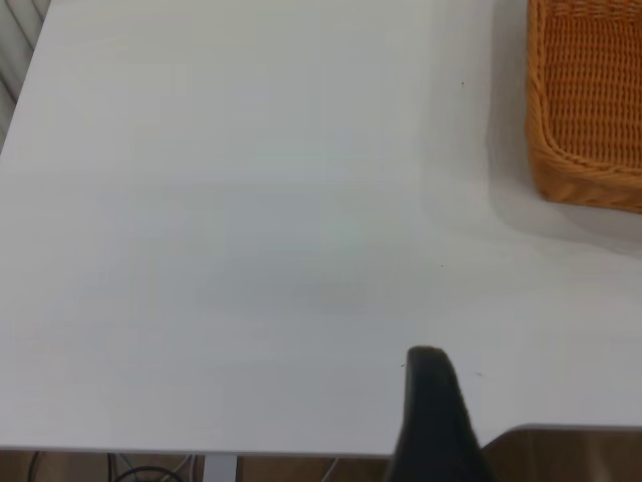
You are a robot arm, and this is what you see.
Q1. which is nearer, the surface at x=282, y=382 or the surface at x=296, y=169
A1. The surface at x=282, y=382.

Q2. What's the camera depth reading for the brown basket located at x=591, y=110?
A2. 56.0 cm.

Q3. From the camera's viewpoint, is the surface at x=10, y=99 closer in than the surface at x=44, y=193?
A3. No.

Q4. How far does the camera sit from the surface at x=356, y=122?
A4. 58.8 cm.

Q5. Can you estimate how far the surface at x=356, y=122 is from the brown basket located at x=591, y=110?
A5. 21.2 cm.

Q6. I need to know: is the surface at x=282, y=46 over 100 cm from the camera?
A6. No.

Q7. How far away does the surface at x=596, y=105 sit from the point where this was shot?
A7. 56.3 cm.

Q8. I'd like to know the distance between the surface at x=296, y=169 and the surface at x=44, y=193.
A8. 22.3 cm.

